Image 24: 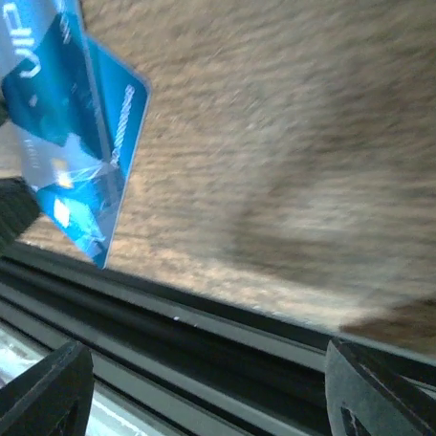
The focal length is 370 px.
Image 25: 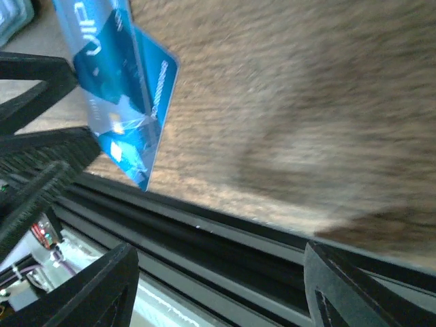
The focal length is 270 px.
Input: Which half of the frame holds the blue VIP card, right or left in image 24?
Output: left
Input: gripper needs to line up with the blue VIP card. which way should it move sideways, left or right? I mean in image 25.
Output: left
